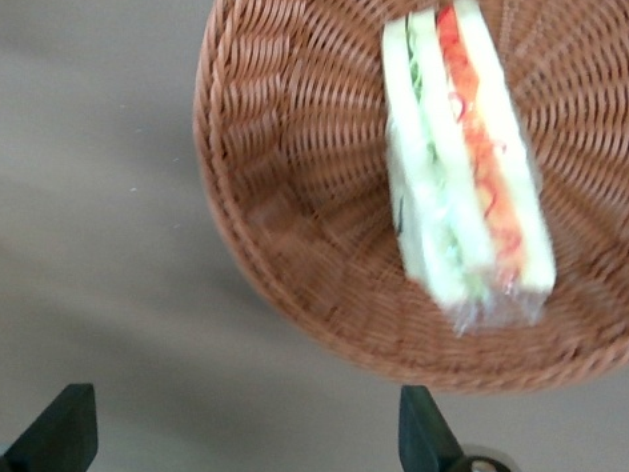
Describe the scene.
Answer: A wrapped sandwich with red and green fillings lies in a round, brown woven basket. The basket sits on a plain grey surface and runs out of the frame at the top and right. Two dark gripper fingers are visible along the bottom edge.
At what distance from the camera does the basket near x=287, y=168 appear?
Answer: about 0.304 meters
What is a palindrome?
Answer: A palindrome is a word or phrase that reads the same forwards and backwards.
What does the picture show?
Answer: It shows a sandwich in clear wrapping inside a brown woven basket, with dark gripper fingers at the bottom of the view.
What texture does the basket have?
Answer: The basket has a ridged, woven wicker texture.
